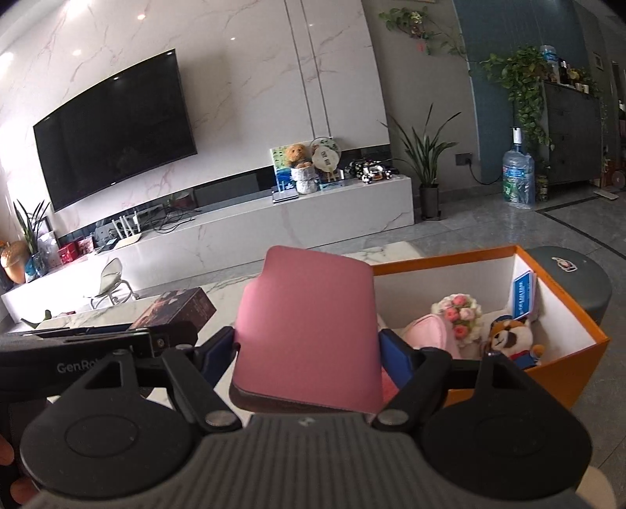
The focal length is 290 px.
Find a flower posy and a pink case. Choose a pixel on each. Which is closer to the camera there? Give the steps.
Flower posy: pixel (462, 313), depth ≈ 29.5 cm
Pink case: pixel (309, 332), depth ≈ 12.6 cm
Depths: 12.6 < 29.5
Closer: pink case
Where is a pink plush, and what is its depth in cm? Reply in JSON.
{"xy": [427, 336], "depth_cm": 27.4}
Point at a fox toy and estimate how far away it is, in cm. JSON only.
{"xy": [512, 336], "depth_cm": 26.4}
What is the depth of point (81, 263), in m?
1.528
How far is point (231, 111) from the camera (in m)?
1.548
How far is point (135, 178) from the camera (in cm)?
161.9
